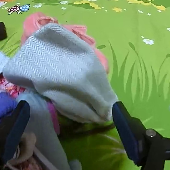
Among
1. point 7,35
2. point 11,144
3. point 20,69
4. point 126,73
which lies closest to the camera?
point 11,144

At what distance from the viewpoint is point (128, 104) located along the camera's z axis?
0.190 metres

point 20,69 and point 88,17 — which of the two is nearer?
point 20,69

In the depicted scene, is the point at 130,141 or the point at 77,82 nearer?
the point at 130,141

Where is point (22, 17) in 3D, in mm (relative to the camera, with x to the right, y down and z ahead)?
(-138, -147, 281)

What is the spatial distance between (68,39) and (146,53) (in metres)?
0.174

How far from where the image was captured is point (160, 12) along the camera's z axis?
28.7 cm

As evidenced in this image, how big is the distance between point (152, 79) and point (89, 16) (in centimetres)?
17.2

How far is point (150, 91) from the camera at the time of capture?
0.646ft

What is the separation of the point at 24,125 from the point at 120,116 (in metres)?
0.069

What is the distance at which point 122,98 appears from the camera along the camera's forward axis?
19.4 cm

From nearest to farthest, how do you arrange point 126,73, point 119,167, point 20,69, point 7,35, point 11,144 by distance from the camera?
point 11,144
point 20,69
point 119,167
point 126,73
point 7,35

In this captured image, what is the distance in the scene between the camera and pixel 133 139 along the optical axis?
80mm

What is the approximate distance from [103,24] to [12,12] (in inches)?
8.77

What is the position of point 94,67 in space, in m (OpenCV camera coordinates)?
(0.007, -0.013, 0.111)

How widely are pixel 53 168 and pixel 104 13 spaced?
282 millimetres

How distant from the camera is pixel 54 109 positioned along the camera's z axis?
0.138 meters

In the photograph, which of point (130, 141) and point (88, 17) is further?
point (88, 17)

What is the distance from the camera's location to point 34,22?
15.6 cm

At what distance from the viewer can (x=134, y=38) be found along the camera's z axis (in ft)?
0.804

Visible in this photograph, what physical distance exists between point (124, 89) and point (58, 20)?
0.597 feet

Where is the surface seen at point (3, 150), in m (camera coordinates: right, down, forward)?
(-0.041, 0.036, 0.064)

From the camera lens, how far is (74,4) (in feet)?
0.983
